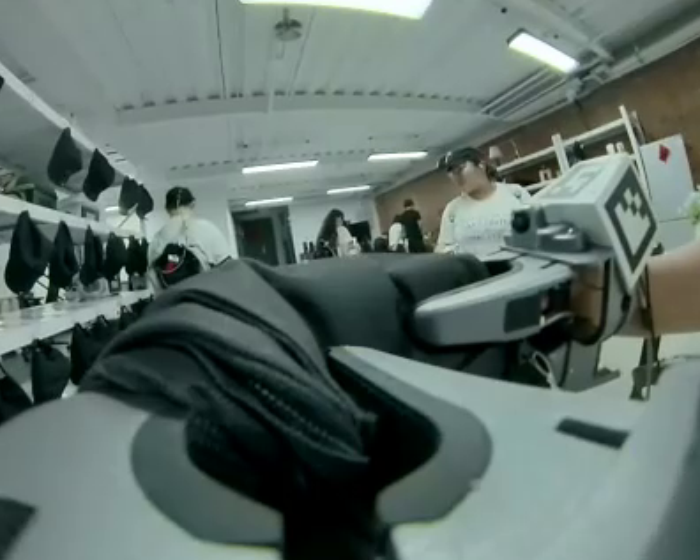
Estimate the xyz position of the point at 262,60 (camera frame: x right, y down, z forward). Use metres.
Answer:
(-0.743, -1.936, 1.767)

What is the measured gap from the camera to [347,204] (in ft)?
17.439

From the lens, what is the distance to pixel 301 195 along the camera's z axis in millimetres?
4839

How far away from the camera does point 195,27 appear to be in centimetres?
116.2

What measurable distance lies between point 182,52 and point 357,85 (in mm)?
1944

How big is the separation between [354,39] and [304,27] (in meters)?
0.496

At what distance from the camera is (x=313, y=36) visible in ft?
5.294

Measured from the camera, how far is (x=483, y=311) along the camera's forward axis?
153 mm

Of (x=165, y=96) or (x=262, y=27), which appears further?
(x=165, y=96)

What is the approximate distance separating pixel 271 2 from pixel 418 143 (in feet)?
12.821

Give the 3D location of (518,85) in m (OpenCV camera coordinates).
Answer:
(2.491, -2.528, 2.838)

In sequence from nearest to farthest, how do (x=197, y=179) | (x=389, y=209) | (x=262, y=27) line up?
(x=262, y=27)
(x=197, y=179)
(x=389, y=209)

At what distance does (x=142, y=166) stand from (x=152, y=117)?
178.8 cm

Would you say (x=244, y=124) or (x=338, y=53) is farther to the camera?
(x=244, y=124)

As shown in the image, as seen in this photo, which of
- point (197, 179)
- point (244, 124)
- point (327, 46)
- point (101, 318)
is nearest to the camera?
point (101, 318)

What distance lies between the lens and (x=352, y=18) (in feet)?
4.886

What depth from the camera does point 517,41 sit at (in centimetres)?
154.3

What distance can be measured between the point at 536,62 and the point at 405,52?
1.931 metres

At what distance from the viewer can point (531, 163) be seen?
3472mm

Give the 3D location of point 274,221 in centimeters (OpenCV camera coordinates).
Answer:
(-148.9, -113.5, 505.5)

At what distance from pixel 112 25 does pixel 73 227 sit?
156.7 centimetres

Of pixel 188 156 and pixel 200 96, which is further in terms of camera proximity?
pixel 188 156

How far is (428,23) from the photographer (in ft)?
5.455
